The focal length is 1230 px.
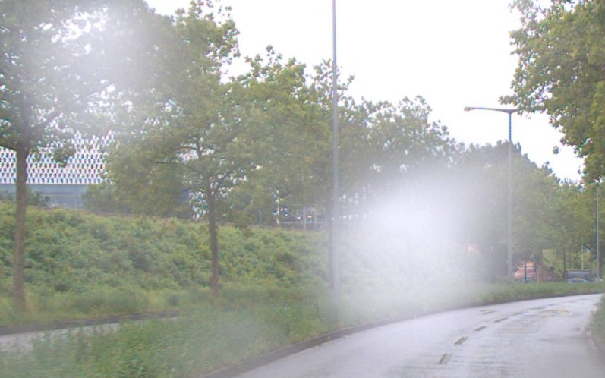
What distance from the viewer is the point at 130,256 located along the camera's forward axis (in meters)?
77.6

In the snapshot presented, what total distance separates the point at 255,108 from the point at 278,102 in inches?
80.7

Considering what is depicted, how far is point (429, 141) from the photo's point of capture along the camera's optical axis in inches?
3139

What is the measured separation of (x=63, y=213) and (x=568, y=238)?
43.8 m

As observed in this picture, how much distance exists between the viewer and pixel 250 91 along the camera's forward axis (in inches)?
1948

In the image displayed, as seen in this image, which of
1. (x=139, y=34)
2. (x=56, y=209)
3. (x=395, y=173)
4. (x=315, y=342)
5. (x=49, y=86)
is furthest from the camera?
(x=56, y=209)

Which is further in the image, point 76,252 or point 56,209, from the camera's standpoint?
point 56,209

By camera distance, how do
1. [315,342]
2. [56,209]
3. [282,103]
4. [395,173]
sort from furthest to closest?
[56,209] → [395,173] → [282,103] → [315,342]

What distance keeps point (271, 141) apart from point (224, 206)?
725 centimetres

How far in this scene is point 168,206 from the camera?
5575cm

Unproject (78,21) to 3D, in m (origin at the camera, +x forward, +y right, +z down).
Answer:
(36.41, -6.34, -4.53)

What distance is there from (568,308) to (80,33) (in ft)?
59.3

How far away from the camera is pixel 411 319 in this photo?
37.4m

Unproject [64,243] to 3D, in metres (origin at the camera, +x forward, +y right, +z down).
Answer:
(73.98, -13.89, 3.08)

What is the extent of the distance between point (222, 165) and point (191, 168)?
170 inches

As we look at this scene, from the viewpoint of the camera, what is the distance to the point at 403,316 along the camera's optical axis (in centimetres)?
3848

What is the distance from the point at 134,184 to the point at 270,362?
32449 millimetres

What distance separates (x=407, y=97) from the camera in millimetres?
79705

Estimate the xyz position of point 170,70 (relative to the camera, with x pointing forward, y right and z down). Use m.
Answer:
(35.76, -3.71, -3.17)

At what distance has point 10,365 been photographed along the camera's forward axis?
10902 millimetres

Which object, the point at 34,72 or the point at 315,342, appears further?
the point at 34,72

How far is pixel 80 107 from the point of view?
39940 mm
